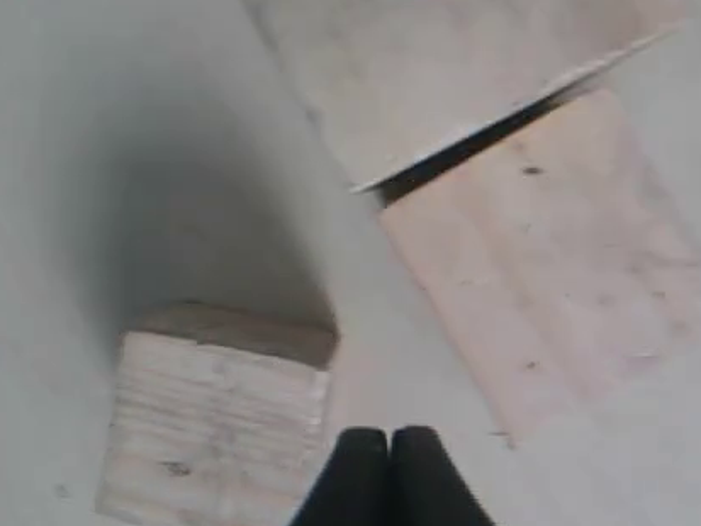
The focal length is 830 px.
[request] What's the camera depth reading for the largest cube at pixel (421, 2) (mm)? No need to be exact.
[reply] The largest cube at pixel (421, 2) sits about 166 millimetres away.
[request] Identify whichever of pixel (177, 477) and pixel (547, 177) lies farther from the camera.
[reply] Pixel (177, 477) lies farther out.
[request] i need the depth for pixel (406, 328)
[mm] No need to be exact.
[reply] 250 millimetres from the camera.
[request] What's the distance from my viewpoint to pixel (691, 133) (mm)? No need to be exact.
[reply] Close to 236 millimetres.
